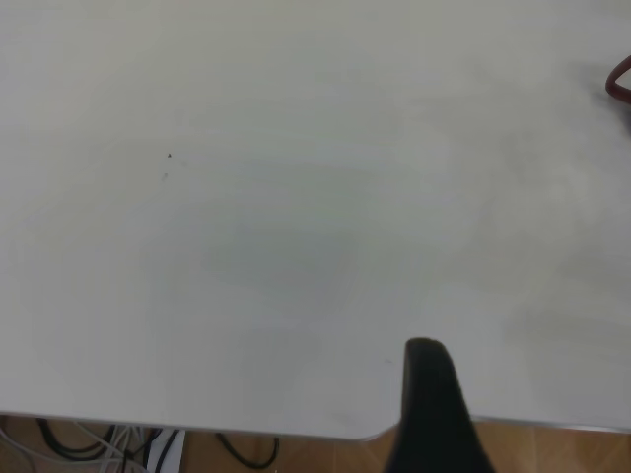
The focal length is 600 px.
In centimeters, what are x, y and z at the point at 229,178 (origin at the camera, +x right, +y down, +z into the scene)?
(-8.6, -6.0, 55.7)

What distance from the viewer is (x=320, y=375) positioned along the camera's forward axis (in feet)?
1.56

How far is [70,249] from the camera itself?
51.8 cm

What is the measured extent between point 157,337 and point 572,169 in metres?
0.41

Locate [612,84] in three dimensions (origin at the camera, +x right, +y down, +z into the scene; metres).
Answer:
(0.283, -0.156, 0.595)

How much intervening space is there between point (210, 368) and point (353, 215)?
0.18m

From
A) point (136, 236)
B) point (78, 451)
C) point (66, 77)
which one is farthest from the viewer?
point (78, 451)

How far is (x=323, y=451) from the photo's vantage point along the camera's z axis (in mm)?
1416

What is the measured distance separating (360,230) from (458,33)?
269mm

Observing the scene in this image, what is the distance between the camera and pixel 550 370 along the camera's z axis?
486 mm

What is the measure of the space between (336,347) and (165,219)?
19.0cm

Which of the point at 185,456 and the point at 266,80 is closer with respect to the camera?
the point at 266,80

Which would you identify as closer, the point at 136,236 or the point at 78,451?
the point at 136,236

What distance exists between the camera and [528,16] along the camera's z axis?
26.36 inches

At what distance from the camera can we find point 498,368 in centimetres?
48.5

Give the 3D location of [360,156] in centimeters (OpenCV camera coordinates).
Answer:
(3.6, -8.4, 57.5)

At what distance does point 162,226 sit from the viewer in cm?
53.2

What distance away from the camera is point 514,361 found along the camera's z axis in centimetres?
48.8

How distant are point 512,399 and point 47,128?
478mm

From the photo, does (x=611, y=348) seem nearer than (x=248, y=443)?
Yes

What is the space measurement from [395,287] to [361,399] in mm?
100

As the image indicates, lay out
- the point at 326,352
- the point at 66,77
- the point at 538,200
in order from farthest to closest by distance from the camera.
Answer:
the point at 66,77, the point at 538,200, the point at 326,352

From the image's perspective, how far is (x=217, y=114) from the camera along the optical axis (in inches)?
23.25
